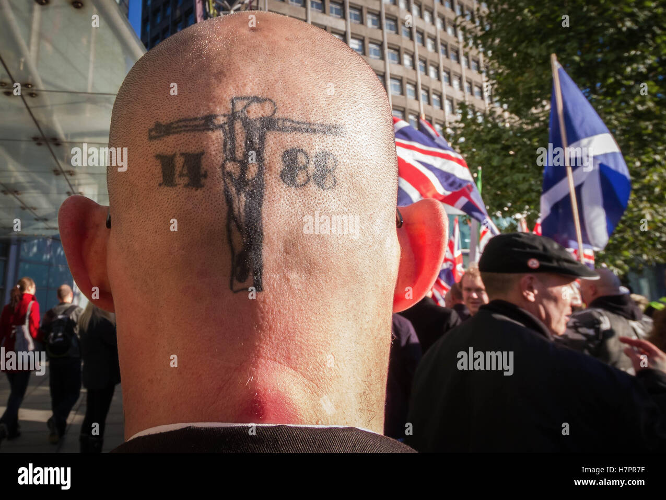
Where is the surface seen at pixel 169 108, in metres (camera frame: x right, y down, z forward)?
(-0.34, -0.30, 0.98)

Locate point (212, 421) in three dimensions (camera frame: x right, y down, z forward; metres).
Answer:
(-0.21, 0.30, 0.82)

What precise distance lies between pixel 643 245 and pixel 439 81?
134 ft

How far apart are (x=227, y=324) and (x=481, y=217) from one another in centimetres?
574

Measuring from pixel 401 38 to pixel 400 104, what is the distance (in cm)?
643

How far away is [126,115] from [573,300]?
2880 mm

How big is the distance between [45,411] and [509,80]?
11943 mm

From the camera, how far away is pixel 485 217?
20.2 feet

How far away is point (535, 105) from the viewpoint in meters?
10.9

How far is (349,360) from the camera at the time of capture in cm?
91

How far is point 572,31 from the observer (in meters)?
9.94

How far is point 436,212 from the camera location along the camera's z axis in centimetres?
119

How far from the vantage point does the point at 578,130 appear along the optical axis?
5.14 metres

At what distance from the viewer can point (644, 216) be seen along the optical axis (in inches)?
371

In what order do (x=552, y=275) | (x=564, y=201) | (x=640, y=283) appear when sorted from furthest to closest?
(x=640, y=283)
(x=564, y=201)
(x=552, y=275)

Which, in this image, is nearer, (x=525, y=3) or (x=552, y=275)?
(x=552, y=275)

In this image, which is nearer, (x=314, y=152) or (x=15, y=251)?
(x=314, y=152)

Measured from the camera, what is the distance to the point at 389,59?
1721 inches

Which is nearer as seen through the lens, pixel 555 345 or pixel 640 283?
pixel 555 345

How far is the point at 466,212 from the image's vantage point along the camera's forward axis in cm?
599

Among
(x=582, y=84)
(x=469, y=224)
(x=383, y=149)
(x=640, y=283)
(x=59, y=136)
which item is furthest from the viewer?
(x=640, y=283)

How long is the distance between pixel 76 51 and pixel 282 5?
37.4 meters
